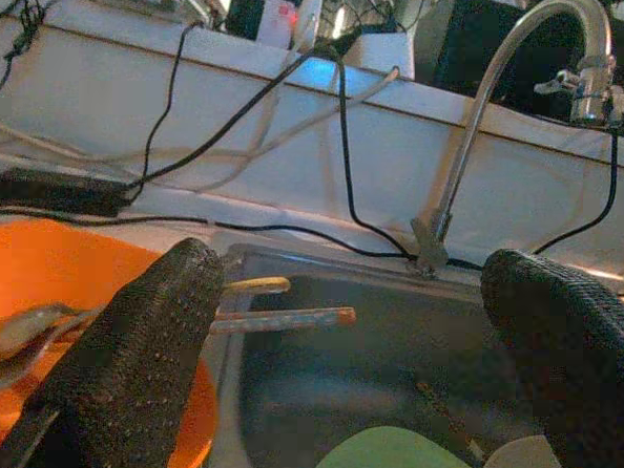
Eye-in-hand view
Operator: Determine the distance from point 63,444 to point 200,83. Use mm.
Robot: 506
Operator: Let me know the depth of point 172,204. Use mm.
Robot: 560
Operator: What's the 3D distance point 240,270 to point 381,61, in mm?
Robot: 290
